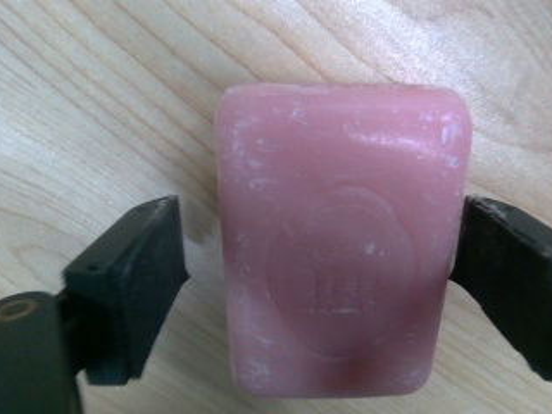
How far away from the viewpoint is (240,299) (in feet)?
0.25

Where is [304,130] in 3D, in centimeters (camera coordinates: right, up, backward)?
(0.5, 1.3, -6.3)

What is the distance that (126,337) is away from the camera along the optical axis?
2.50 inches

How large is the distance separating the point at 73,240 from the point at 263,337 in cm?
6.6

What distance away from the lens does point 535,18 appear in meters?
0.09

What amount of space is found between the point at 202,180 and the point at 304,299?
0.05 meters

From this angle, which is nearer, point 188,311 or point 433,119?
point 433,119

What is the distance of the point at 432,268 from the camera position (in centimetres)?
7.1

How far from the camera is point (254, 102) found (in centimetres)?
6.4

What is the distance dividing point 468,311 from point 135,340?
0.317 ft

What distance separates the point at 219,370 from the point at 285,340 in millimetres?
57

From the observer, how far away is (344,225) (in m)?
0.07

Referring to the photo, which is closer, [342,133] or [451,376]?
[342,133]

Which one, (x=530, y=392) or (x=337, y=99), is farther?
(x=530, y=392)

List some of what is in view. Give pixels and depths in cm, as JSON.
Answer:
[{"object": "pink soap bar", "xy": [340, 242], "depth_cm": 6.9}]

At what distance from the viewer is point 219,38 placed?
9.0cm

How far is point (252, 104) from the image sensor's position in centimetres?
6.3

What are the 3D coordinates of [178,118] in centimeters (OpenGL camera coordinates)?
(-2.5, 2.3, -9.7)
